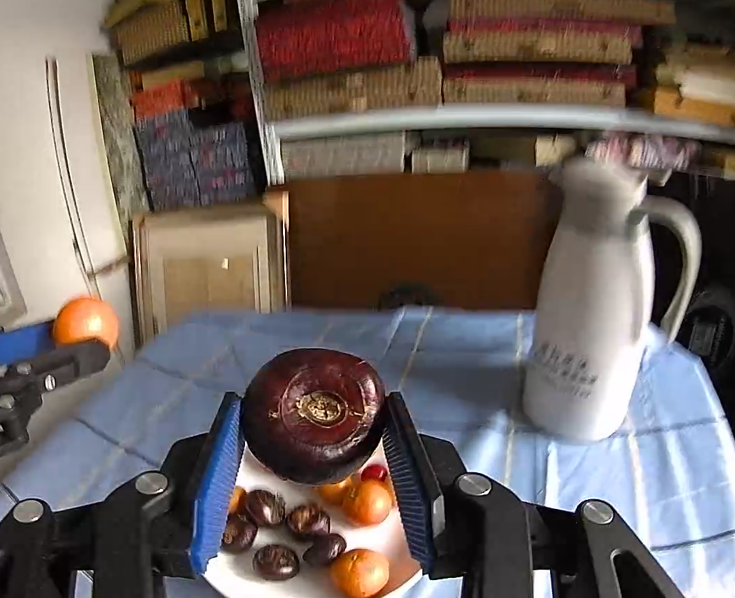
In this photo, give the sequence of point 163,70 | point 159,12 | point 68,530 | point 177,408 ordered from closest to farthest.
point 68,530 → point 177,408 → point 159,12 → point 163,70

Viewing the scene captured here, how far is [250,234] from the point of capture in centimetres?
131.0

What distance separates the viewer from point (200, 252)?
1.37m

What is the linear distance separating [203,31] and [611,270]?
1452mm

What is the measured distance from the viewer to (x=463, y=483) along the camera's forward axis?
78 mm

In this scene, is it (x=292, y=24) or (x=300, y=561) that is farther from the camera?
(x=292, y=24)

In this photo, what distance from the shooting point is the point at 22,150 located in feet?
3.22

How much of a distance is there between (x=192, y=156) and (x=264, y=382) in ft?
5.03

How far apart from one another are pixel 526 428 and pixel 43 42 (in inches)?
68.49

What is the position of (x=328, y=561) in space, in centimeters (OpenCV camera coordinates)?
(-2.6, 21.5, 30.1)

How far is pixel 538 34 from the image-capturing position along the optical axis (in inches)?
35.62

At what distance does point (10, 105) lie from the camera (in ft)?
2.95

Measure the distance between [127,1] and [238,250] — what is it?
1.07 m

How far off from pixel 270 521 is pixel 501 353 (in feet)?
1.30

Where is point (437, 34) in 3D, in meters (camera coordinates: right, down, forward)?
(0.255, -0.866, 1.196)

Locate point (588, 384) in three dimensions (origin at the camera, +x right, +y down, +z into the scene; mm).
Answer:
(234, 89, 397)

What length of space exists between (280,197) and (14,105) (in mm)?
982

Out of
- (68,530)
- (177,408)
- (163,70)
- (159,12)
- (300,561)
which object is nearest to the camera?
(68,530)

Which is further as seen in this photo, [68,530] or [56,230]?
[56,230]

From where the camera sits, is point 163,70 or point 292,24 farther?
point 163,70

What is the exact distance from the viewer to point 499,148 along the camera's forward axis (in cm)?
116.4

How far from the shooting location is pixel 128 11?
1.11m

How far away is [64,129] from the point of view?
3.623 ft
